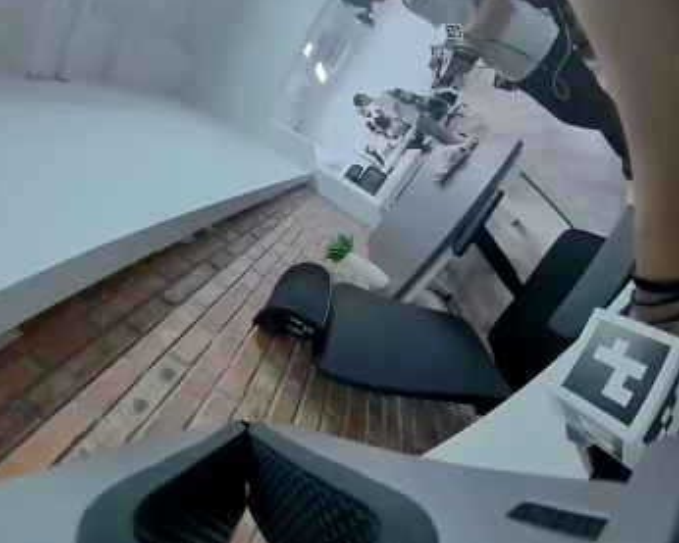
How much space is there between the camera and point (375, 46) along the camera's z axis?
405.2cm

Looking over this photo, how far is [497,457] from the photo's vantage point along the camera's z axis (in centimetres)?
38.5

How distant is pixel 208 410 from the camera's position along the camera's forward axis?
46.0cm

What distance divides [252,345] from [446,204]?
0.940m

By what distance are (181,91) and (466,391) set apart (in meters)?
3.243

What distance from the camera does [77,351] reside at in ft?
1.150

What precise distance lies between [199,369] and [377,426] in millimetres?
483

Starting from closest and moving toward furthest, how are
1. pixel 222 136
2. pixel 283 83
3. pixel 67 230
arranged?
pixel 67 230 < pixel 222 136 < pixel 283 83

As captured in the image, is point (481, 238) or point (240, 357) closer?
point (240, 357)

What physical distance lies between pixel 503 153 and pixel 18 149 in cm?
141.0

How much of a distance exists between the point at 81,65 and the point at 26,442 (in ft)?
7.399

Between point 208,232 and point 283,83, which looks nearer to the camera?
point 208,232

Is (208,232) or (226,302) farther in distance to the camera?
(208,232)

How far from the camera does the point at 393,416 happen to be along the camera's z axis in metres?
0.808

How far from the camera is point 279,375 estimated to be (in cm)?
64.8

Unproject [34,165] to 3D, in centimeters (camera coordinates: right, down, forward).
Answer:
(-65.5, -25.5, 40.8)

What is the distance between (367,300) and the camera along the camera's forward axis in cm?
90.0

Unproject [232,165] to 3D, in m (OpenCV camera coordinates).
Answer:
(-0.492, -0.522, 1.315)

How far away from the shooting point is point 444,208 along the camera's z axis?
120.6 cm

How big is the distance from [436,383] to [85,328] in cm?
69.4

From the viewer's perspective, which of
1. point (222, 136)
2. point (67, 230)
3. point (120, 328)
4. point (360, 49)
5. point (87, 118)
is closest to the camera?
point (67, 230)

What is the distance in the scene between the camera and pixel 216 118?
7.685ft

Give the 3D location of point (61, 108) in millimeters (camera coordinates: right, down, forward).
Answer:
(-998, -658, 712)
